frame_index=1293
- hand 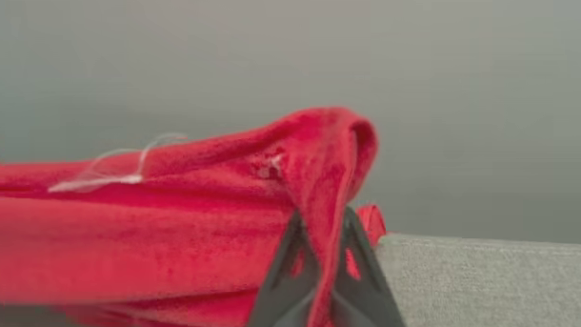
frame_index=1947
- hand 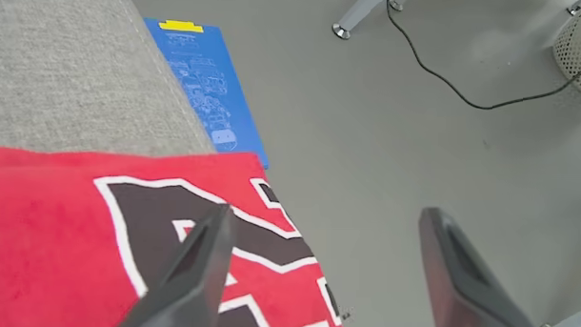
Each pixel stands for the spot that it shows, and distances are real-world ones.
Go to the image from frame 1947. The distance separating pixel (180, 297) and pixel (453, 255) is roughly 5.2 centimetres.
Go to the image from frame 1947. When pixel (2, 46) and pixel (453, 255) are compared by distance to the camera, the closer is pixel (453, 255).
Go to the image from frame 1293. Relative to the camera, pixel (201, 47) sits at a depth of 36.5 centimetres.
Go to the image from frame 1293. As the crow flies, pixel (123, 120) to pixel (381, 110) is 23.7 centimetres.
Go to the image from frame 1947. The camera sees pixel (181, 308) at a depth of 7.9 centimetres.
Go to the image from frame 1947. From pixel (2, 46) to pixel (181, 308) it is 16.5 centimetres.
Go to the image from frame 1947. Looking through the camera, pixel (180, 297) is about 8.0 centimetres away.
